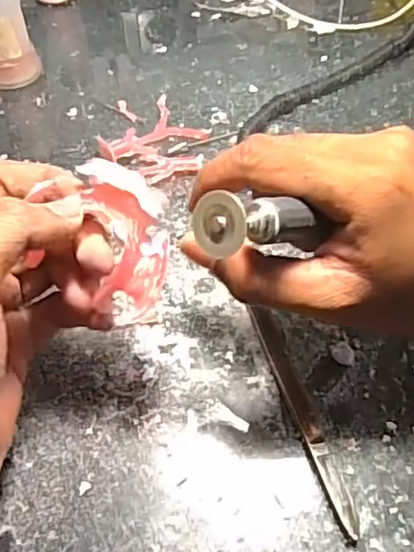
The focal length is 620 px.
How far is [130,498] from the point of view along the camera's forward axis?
0.895 ft

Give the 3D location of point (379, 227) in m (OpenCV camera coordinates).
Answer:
(0.062, -0.018, 0.220)

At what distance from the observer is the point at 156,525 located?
0.27m

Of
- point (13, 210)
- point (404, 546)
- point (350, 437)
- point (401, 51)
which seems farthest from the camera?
point (401, 51)

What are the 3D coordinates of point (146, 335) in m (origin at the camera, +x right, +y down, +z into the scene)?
(-0.031, 0.030, 0.321)

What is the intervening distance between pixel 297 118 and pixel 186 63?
0.10 m

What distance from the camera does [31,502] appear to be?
10.71 inches

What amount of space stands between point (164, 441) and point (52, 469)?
52 millimetres

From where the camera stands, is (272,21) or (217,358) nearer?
(217,358)

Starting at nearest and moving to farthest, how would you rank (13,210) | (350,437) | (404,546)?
(13,210) → (404,546) → (350,437)

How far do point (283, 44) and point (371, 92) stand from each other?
0.09 meters

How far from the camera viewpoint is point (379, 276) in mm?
228

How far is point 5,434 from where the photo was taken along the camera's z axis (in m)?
0.24

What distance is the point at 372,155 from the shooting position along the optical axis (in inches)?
8.81

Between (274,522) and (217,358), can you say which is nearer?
(274,522)

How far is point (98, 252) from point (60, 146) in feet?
0.62

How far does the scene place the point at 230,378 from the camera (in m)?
0.30

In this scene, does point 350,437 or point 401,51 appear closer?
point 350,437

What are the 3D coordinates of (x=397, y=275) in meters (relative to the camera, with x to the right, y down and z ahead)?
(0.071, 0.000, 0.227)

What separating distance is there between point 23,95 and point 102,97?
5.9 centimetres

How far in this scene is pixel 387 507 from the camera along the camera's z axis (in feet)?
0.88

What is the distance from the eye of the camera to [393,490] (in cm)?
27.2

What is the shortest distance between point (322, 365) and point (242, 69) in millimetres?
252
